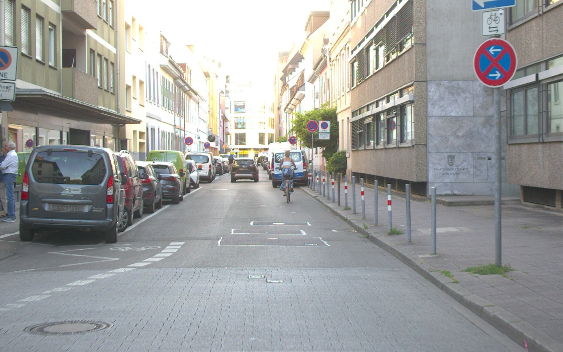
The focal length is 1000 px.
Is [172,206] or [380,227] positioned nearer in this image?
[380,227]

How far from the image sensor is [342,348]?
8126 mm

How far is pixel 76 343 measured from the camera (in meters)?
8.27

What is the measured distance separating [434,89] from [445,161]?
222 centimetres

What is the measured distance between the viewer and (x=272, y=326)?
29.8 feet

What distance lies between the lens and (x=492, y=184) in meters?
30.6

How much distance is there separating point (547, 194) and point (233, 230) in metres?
9.23

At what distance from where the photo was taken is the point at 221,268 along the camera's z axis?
14.1m

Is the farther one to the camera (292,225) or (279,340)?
(292,225)

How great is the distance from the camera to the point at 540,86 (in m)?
24.9

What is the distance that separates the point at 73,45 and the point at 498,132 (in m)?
17.6

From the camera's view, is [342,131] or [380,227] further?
[342,131]

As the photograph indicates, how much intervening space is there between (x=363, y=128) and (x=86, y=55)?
16.8 m

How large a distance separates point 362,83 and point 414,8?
1922 cm

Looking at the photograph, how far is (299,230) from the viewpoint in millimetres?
21105

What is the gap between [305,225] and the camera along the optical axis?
23.0m

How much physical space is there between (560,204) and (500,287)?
13.9 metres

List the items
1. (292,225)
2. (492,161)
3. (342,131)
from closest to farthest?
(292,225) < (492,161) < (342,131)

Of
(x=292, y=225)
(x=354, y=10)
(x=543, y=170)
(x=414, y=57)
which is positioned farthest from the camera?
(x=354, y=10)

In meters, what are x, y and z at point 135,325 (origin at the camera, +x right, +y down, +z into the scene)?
(-1.30, 1.38, 9.10)

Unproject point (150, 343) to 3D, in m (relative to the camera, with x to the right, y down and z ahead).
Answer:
(-1.05, 1.39, 8.20)

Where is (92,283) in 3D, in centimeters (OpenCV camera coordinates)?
(-233, 137, 1254)

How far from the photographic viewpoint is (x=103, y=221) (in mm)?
18155
